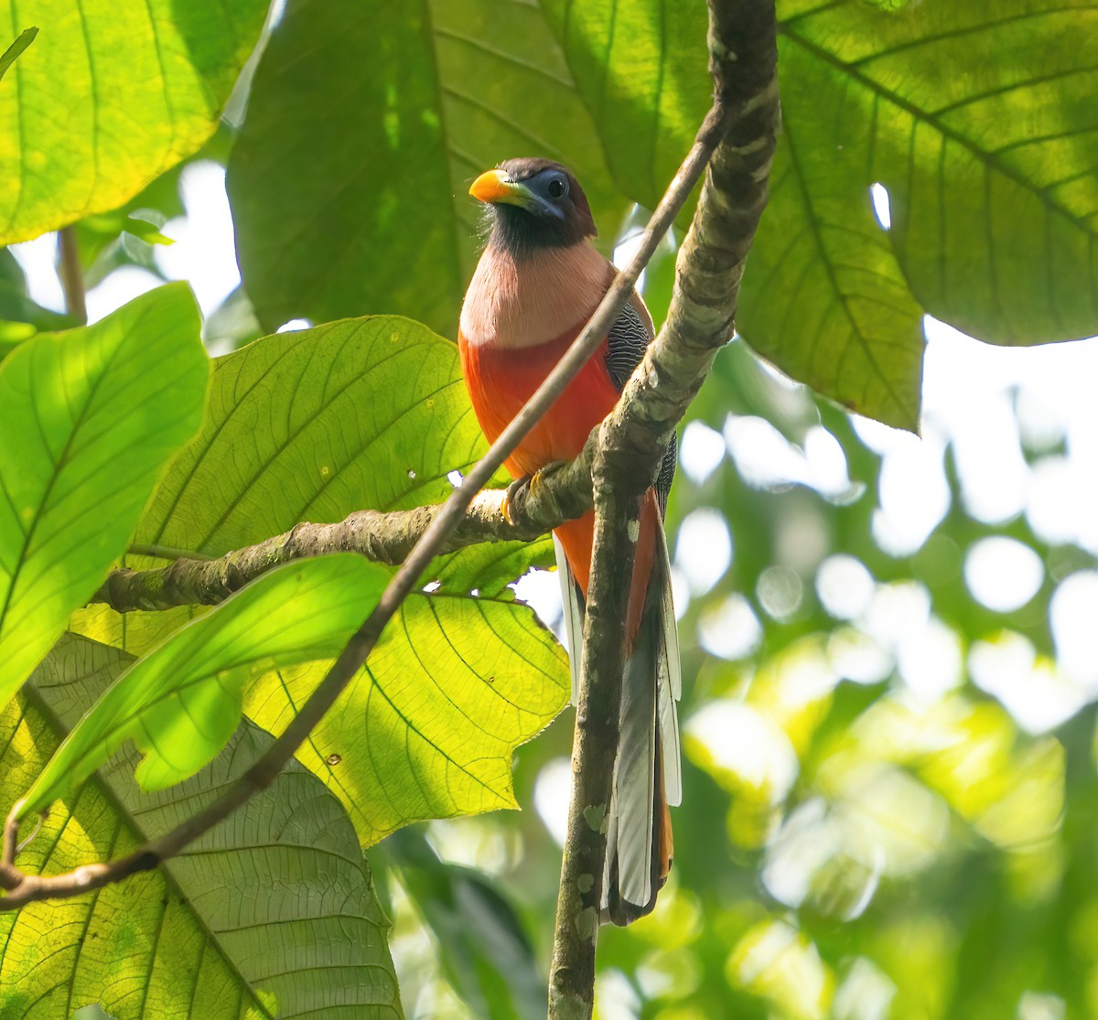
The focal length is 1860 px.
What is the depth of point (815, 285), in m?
0.68
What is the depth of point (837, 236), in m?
0.68
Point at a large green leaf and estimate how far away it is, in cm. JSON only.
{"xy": [330, 470], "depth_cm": 74.3}
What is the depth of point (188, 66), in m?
0.64
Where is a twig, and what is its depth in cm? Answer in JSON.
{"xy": [350, 536], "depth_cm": 68.0}
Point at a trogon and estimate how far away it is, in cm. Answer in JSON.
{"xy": [501, 379], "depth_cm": 82.9}
